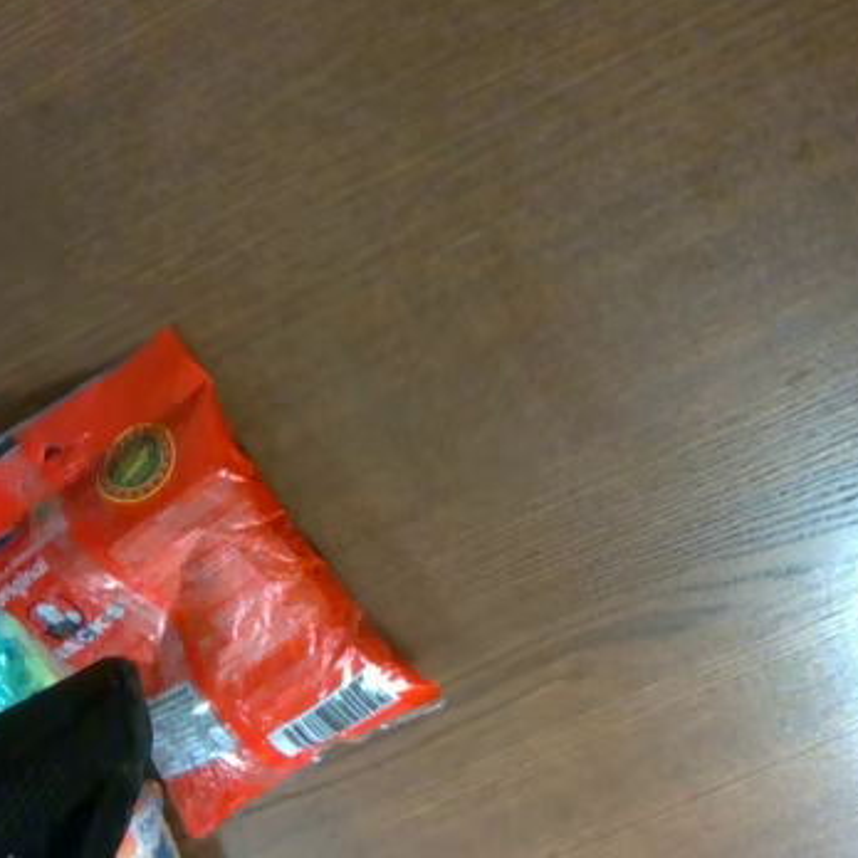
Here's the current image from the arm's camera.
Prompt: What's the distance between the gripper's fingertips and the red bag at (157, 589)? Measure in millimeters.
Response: 218 millimetres.

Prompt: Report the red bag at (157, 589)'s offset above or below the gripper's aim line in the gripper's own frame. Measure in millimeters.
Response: Down by 96 millimetres.

